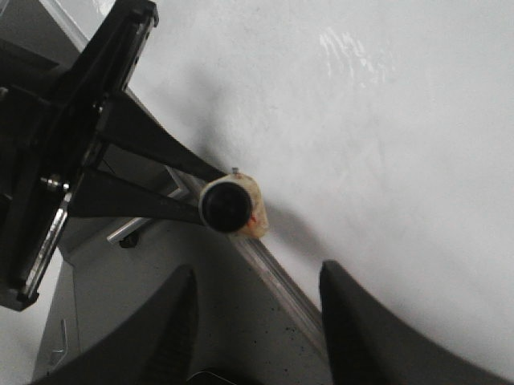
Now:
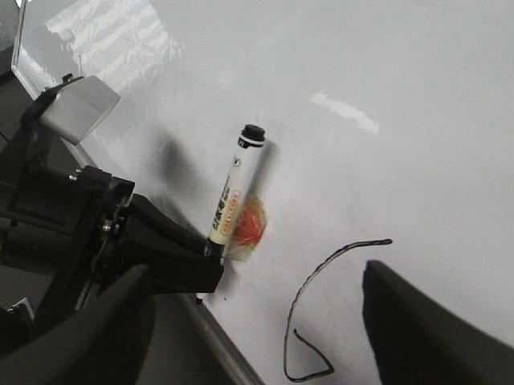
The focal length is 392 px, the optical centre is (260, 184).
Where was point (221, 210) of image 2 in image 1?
moved
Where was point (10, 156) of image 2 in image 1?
moved
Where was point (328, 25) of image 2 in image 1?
out of view
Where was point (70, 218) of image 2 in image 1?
moved
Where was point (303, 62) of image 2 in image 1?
out of view
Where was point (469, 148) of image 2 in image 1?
out of view
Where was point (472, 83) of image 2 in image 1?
out of view
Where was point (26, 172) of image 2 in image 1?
moved
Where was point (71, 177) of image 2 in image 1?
moved
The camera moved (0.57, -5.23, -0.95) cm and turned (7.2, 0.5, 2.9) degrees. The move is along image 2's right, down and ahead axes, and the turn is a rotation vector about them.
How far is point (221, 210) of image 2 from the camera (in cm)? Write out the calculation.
Match in image 1: it moved, so can't triangulate
Depth by eye ≈ 25.0 cm
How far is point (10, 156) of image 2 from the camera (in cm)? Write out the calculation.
Match in image 1: it moved, so can't triangulate
Depth by eye ≈ 21.2 cm
